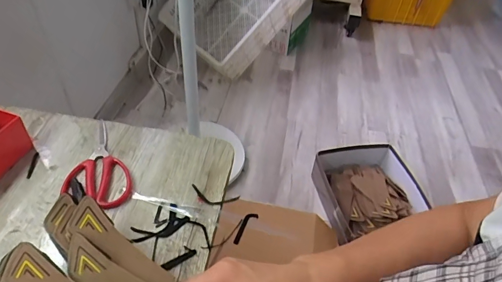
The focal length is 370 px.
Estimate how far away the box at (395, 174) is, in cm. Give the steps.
Endpoints: (321, 203), (408, 168)
Actual size: about 29.6 cm
Size in pixels = sqrt((408 - 321)^2 + (203 - 168)^2) = 94 px
Distance from the camera = focal length * actual size / size in pixels = 370 * 29.6 / 94 = 116.5 cm
